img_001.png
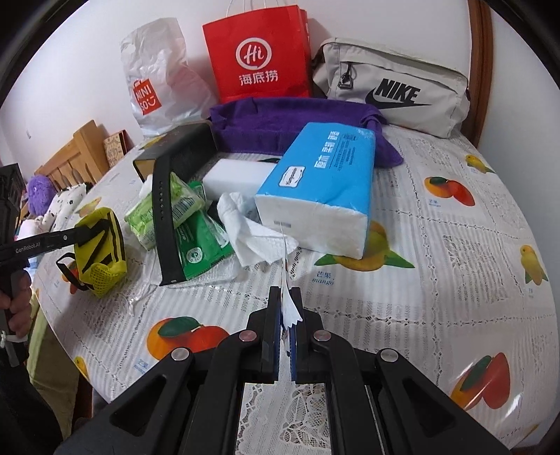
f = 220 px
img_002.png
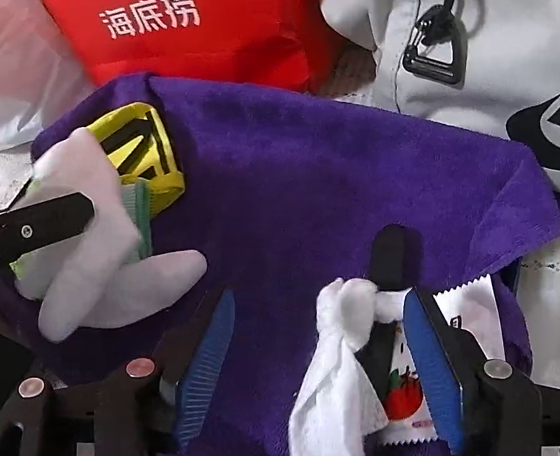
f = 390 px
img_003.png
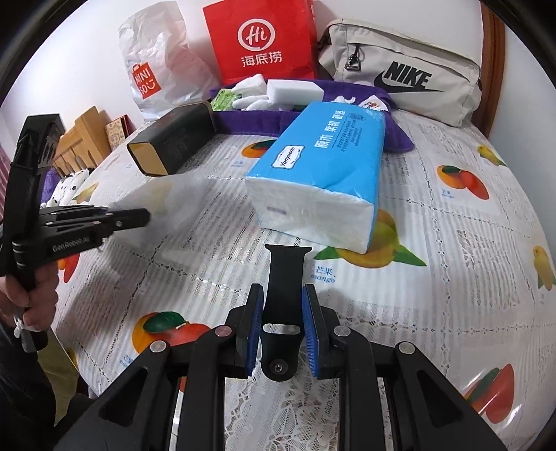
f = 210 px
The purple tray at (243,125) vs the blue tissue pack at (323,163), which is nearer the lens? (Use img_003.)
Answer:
The blue tissue pack, it seems.
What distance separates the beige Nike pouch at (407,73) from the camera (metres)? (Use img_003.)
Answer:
0.26 m.
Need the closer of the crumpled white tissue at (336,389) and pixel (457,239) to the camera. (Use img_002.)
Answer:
The crumpled white tissue at (336,389).
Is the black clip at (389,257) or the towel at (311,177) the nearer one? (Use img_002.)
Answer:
Looks like the black clip.
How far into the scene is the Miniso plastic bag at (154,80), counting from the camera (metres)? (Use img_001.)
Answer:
The Miniso plastic bag at (154,80) sits about 0.33 m away.
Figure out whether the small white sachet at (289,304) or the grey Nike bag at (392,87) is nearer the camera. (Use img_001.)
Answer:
It's the small white sachet.
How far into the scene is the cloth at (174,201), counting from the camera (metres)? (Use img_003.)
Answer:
Depth: 0.21 m.
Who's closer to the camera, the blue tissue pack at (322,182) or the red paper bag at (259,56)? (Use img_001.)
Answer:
The blue tissue pack is the nearer one.
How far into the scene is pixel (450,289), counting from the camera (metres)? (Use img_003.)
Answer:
Depth: 0.12 m.
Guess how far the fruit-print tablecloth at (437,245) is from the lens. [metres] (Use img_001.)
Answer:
Approximately 0.17 m.
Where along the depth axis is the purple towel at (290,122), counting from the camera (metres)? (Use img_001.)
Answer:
Depth: 0.38 m.
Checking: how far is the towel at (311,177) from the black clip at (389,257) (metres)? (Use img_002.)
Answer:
About 0.07 m, straight-line.
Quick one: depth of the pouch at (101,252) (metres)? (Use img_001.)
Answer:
Somewhere near 0.18 m.
